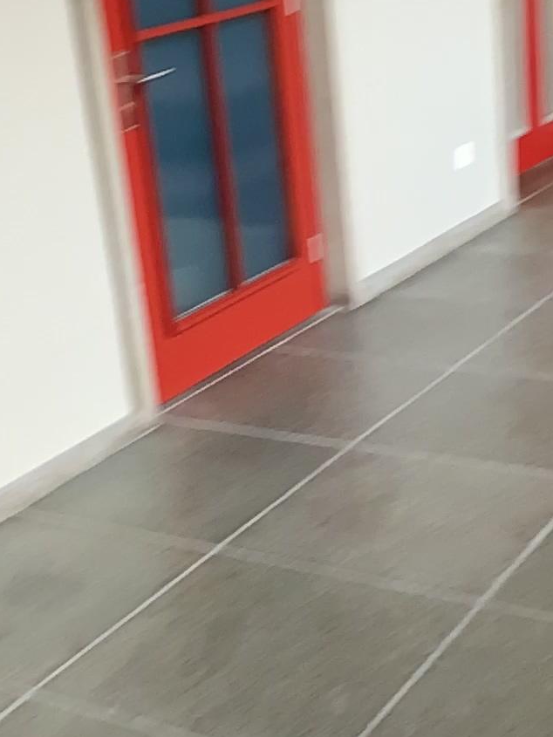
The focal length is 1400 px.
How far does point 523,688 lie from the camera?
2669 mm

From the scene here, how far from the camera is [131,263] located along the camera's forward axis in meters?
4.09

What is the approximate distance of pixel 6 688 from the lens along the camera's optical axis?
2848 millimetres

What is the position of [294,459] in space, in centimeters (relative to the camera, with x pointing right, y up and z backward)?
(5, -25, -385)

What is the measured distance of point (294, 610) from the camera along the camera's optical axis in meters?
3.06

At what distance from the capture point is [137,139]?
4151 millimetres

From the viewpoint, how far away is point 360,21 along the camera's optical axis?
4.99 metres

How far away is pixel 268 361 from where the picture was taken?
180 inches

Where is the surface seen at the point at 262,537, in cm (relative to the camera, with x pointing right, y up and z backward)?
(-4, -42, -342)

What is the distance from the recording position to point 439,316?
4882 mm

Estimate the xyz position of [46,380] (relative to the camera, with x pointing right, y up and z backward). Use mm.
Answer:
(-633, -35, -3845)

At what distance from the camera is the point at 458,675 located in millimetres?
2735
